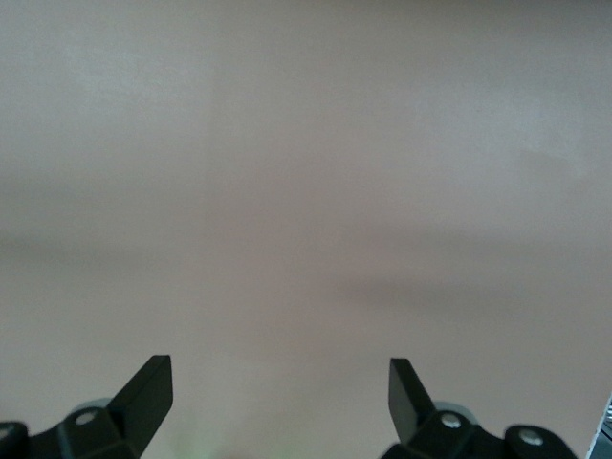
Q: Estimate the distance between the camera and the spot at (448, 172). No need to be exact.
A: Approx. 0.56 m.
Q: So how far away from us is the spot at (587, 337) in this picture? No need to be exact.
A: Approx. 0.63 m.
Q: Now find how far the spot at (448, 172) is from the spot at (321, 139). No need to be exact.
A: Approx. 0.20 m.
